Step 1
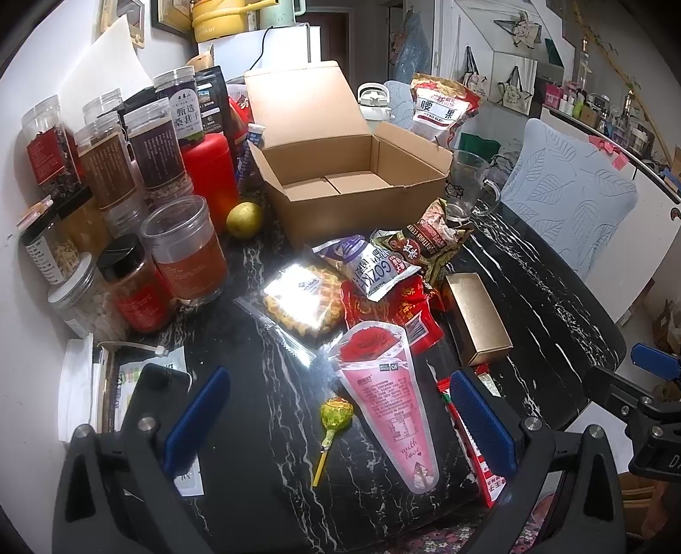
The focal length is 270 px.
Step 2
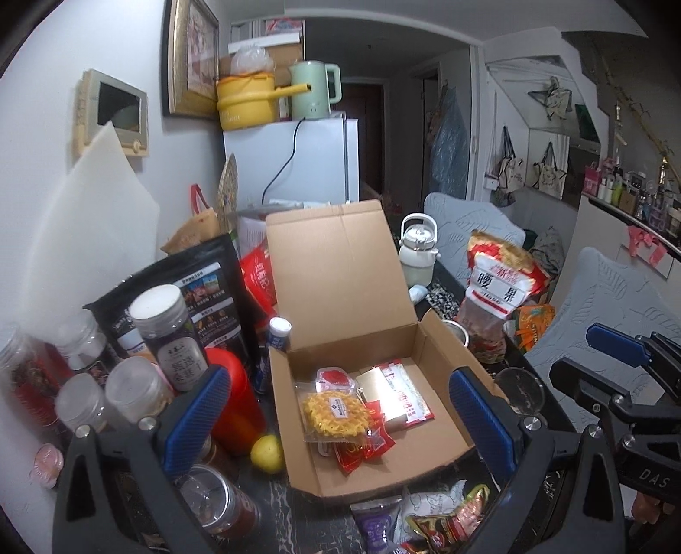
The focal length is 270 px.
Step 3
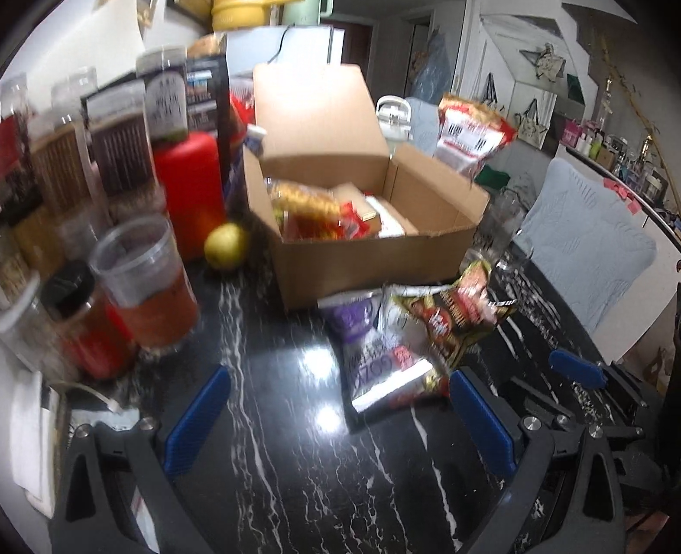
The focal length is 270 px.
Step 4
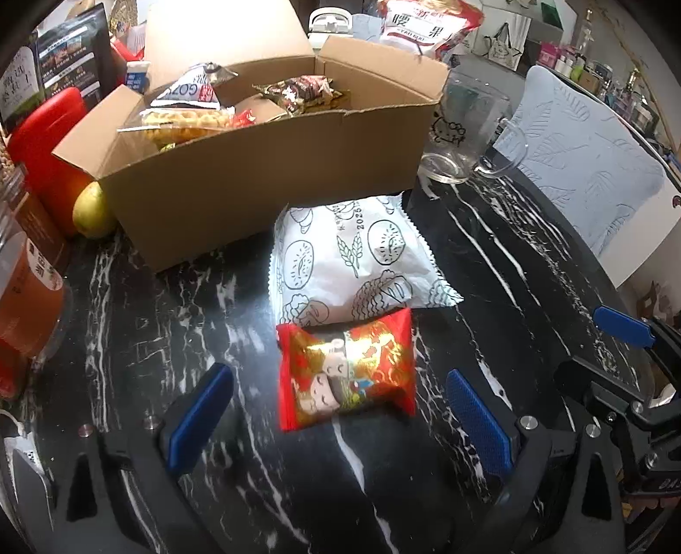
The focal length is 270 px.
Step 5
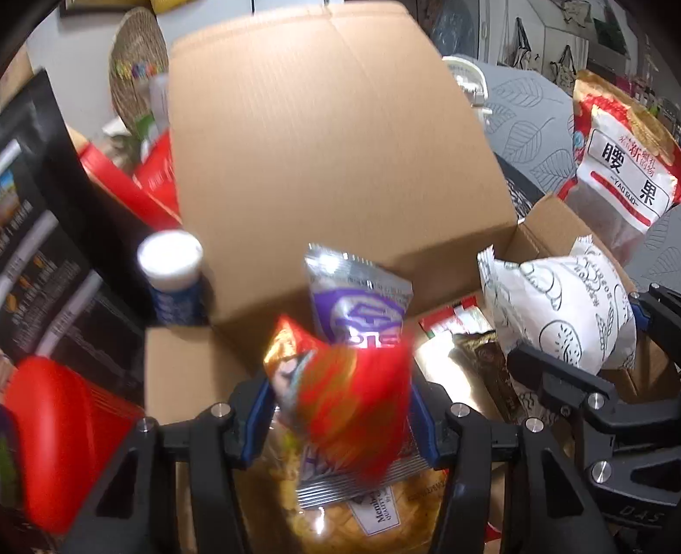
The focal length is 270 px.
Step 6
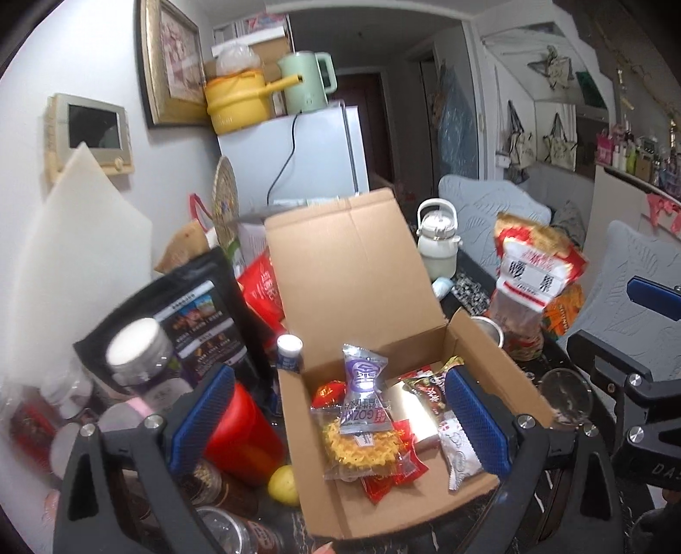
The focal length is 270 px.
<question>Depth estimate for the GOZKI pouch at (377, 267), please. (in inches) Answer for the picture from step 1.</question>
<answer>10.0 inches.</answer>
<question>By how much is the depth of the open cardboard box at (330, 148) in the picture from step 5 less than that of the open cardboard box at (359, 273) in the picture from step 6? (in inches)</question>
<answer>10.0 inches.</answer>
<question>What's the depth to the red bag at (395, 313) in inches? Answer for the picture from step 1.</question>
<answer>9.9 inches.</answer>
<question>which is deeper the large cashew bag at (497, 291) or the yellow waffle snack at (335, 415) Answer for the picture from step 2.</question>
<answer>The large cashew bag.</answer>
